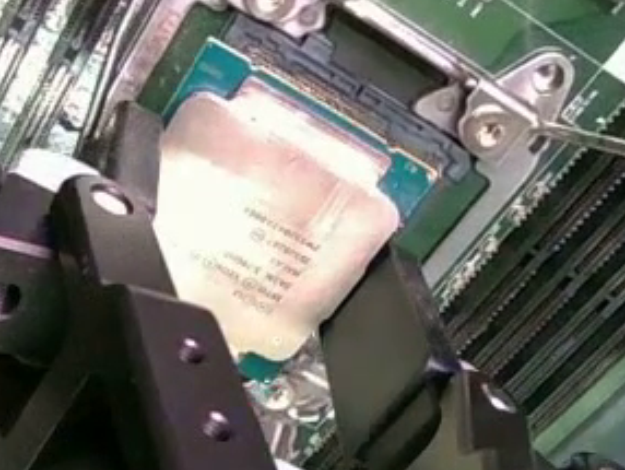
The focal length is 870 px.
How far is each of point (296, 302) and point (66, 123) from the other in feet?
0.177

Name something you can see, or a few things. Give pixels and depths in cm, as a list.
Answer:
- open socket [368,62]: 15.8 cm
- cpu [263,197]: 15.3 cm

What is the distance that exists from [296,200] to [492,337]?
6.0 centimetres

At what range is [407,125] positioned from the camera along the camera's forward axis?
162mm

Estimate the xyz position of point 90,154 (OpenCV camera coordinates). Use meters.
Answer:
(-0.042, -0.015, 0.159)

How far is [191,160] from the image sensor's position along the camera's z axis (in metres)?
0.150

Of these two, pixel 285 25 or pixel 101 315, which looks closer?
pixel 101 315

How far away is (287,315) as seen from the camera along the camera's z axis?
0.163 metres

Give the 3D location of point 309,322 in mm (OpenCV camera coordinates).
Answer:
(-1, 17, 164)

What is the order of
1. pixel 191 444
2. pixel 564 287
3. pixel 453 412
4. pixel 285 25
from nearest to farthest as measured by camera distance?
pixel 191 444
pixel 453 412
pixel 285 25
pixel 564 287

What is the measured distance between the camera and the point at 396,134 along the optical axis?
0.162m

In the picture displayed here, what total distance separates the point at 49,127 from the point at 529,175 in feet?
0.300

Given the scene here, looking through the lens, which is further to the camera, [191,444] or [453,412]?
[453,412]

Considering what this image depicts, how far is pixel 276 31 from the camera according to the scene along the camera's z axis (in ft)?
0.498

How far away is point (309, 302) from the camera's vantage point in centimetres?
16.3

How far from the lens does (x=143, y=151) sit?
13.9cm

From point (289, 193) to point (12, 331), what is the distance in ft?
0.201

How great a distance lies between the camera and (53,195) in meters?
0.117
